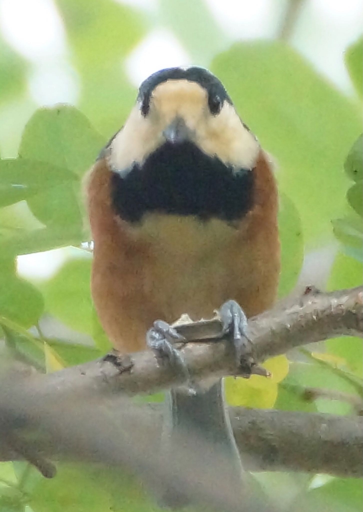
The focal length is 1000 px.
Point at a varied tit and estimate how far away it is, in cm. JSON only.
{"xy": [181, 224], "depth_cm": 24.9}
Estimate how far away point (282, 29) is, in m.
0.31
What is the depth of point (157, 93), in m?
0.24
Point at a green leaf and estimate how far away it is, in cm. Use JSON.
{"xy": [294, 125], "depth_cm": 28.7}
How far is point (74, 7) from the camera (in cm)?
30.5
